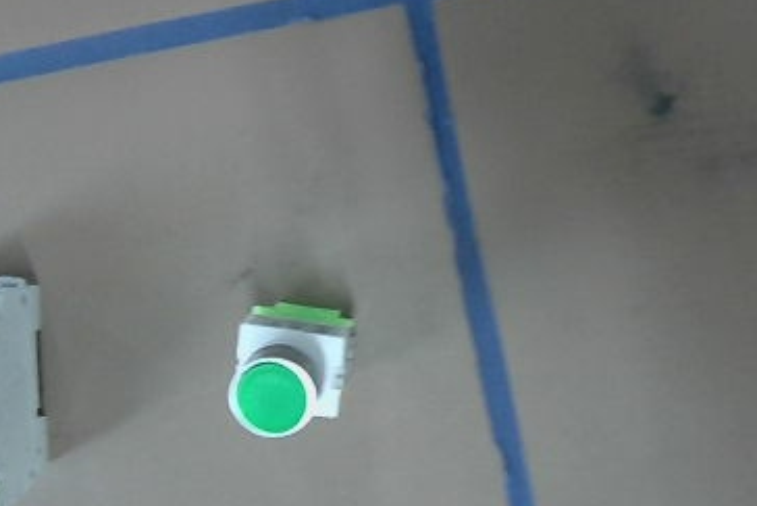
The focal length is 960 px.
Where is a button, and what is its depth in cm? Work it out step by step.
Position in the image: (285, 380)
Edges: (229, 398), (315, 398)
Apparent size = 315 - 229 = 86 px
Real size ≈ 2.7 cm
Depth = focal length · real size / apparent size = 960 · 2.7 / 86 = 30.1 cm
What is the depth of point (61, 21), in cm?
34.5
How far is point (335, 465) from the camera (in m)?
0.377
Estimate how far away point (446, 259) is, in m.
0.358
